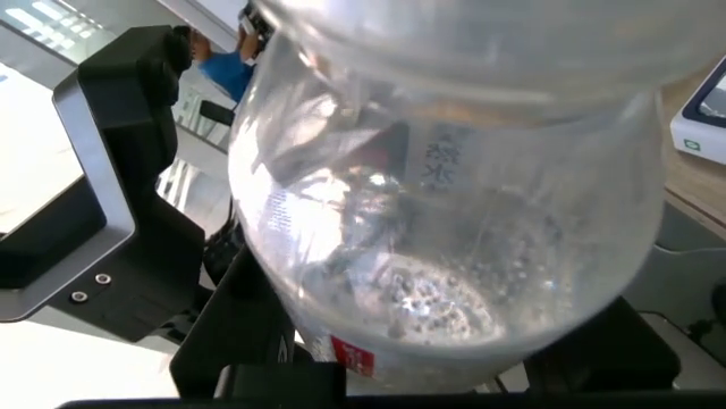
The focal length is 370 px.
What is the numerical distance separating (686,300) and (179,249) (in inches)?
48.17

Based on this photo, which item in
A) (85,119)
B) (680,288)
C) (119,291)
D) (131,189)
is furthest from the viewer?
(680,288)

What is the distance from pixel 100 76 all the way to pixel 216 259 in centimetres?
43.8

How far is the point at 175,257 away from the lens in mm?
217

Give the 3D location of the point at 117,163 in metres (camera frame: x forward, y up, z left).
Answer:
(0.167, 0.017, 0.110)

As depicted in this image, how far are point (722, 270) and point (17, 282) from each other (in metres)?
1.329

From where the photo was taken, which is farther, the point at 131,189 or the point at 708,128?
the point at 708,128

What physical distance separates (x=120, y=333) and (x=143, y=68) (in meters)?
0.163

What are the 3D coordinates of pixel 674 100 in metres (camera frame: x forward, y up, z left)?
(0.520, 0.142, -0.444)

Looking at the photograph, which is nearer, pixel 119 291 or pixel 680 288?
pixel 119 291

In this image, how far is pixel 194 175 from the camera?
1885mm

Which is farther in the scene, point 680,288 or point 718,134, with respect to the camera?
point 680,288

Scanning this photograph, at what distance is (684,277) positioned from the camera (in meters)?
0.976

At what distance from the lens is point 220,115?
1.965 meters

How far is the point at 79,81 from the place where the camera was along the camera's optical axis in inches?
5.36

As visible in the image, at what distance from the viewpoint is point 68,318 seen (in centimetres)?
20.9

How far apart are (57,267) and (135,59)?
0.418 ft

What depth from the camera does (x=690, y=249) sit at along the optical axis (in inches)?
39.31

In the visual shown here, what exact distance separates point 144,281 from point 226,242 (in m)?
0.339

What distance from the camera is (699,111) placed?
16.91 inches

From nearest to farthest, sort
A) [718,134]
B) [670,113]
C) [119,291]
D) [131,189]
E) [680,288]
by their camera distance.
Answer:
1. [131,189]
2. [119,291]
3. [718,134]
4. [670,113]
5. [680,288]

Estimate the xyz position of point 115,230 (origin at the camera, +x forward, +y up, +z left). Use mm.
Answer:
(186, -15, 124)

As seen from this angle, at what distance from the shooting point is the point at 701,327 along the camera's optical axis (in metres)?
0.906
